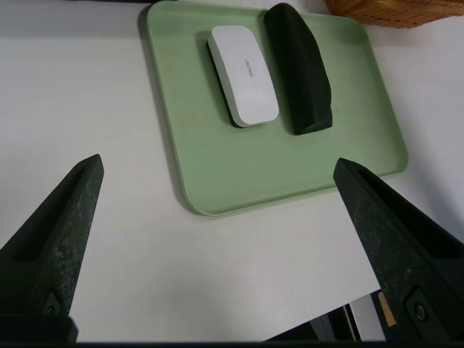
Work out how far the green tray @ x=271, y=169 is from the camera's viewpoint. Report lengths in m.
About 0.389 meters

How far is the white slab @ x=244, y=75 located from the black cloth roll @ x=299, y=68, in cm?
About 8.7 centimeters

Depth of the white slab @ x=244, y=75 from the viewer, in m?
About 0.366 meters

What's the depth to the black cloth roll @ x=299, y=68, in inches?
About 15.8 inches

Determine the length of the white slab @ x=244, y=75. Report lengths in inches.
About 5.1 inches

